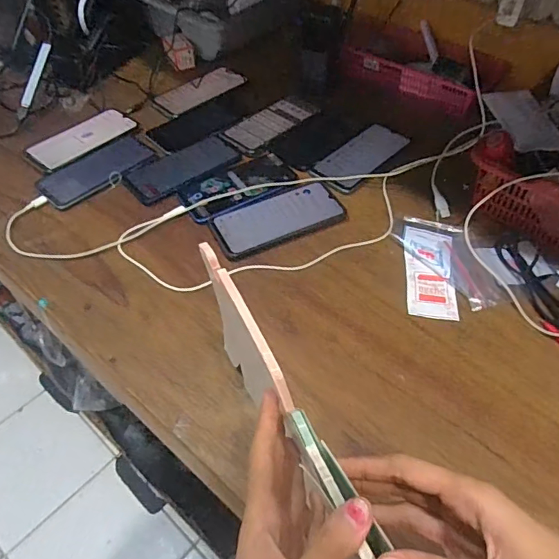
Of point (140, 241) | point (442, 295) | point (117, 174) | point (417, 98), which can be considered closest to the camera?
point (442, 295)

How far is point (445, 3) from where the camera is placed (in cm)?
73.3

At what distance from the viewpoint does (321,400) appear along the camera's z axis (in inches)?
18.11

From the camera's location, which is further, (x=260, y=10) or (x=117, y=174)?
(x=260, y=10)

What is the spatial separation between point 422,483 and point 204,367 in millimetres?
280

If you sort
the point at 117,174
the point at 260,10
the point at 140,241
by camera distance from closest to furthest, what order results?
the point at 140,241 → the point at 117,174 → the point at 260,10

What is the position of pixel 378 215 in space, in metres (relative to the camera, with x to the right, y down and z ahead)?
(0.131, -0.085, 0.622)

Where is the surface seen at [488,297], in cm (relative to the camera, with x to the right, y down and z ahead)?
(23.7, 2.1, 53.2)

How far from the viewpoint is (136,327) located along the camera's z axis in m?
0.520

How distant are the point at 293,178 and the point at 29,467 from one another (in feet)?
3.456

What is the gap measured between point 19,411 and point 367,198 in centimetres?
117.1

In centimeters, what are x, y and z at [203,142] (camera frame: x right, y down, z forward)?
(-11.7, -21.1, 72.5)

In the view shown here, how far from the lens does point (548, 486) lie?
1.368ft

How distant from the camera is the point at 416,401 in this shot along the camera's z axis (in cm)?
46.3

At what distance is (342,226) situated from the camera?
61.3cm

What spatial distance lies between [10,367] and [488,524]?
147.3 cm

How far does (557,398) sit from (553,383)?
1.6cm

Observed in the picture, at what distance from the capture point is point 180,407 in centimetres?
46.1

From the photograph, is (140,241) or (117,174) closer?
(140,241)

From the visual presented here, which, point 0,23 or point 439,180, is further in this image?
point 0,23

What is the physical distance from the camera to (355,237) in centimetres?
60.2

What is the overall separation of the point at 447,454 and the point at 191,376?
10.14 inches

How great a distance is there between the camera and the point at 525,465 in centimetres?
42.8
